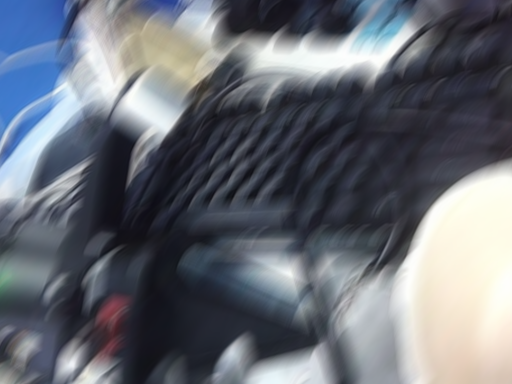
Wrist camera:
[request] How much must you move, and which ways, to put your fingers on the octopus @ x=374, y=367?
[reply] Looks like 6.3 centimeters right, 10.6 centimeters down and 8.0 centimeters forward.
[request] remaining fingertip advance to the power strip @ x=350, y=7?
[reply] 36.5 centimeters more.
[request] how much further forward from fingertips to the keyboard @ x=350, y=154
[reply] Something like 21.3 centimeters.
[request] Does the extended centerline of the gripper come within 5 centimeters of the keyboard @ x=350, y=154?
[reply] no
